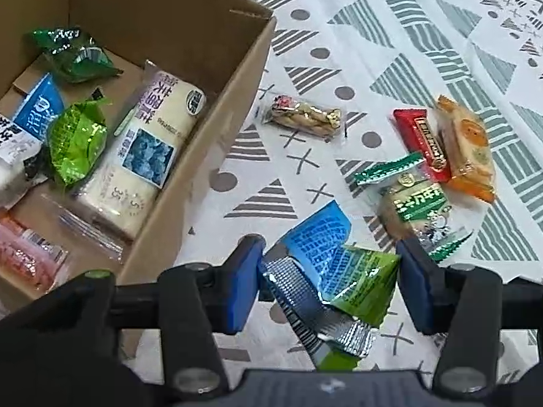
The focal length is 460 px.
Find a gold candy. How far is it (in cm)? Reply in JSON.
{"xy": [305, 116], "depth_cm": 32.5}
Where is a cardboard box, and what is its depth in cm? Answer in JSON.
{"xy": [212, 121], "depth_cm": 19.9}
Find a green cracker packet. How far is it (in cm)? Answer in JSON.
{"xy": [414, 204], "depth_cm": 30.7}
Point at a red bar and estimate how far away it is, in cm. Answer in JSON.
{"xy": [421, 138], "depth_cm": 36.7}
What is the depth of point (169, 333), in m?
0.071
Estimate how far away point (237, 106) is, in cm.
24.6
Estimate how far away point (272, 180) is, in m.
0.304
